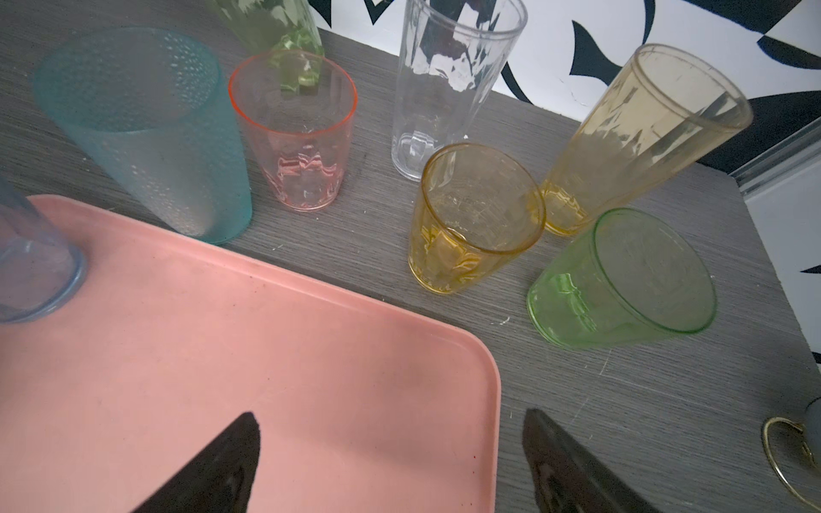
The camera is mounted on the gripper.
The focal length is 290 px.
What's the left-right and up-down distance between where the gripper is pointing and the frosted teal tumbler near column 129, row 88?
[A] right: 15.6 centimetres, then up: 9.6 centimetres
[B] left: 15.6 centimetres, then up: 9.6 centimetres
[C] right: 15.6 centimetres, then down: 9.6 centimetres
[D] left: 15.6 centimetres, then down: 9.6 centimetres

[B] left: 15.6 centimetres, then up: 9.6 centimetres

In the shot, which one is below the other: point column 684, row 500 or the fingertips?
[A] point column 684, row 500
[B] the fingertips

[A] point column 684, row 500

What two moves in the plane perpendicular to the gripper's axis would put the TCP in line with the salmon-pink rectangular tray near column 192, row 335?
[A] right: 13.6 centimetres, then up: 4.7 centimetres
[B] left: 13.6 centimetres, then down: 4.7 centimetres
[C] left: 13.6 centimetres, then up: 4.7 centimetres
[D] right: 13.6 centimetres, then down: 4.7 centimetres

[B] left: 13.6 centimetres, then down: 4.7 centimetres

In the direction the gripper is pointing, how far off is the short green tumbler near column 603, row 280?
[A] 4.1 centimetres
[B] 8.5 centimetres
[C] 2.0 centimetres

[B] 8.5 centimetres

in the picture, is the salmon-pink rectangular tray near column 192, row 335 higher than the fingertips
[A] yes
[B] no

[A] yes

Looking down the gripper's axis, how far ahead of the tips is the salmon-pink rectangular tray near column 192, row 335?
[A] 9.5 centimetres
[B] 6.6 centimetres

[A] 9.5 centimetres

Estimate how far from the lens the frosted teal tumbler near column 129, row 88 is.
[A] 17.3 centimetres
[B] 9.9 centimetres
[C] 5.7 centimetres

[A] 17.3 centimetres

